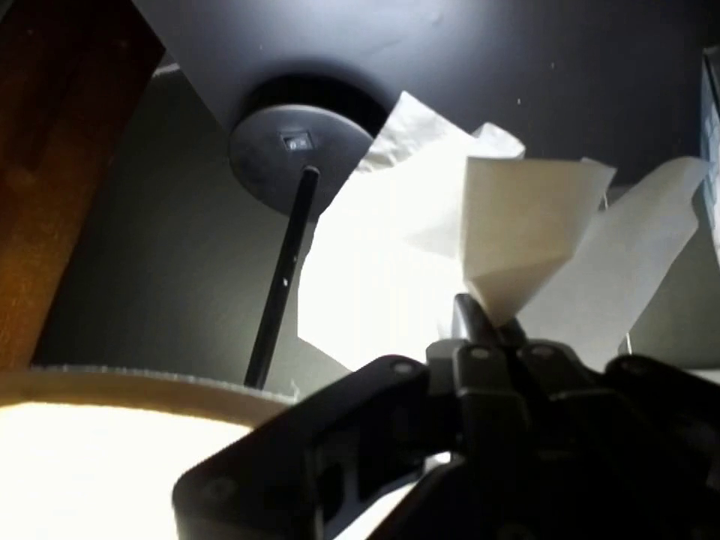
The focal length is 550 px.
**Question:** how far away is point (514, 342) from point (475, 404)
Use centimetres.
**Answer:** 4.2

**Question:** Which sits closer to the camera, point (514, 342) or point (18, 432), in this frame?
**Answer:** point (514, 342)

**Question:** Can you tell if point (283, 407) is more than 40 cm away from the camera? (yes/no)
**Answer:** No.

